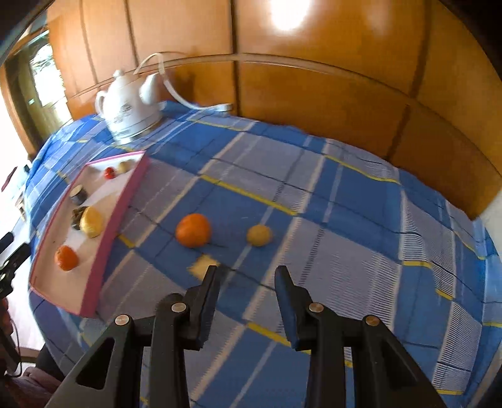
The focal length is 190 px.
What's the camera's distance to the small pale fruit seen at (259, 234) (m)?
0.22 m
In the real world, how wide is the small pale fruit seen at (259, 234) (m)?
0.03 m
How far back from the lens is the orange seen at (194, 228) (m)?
0.21 m
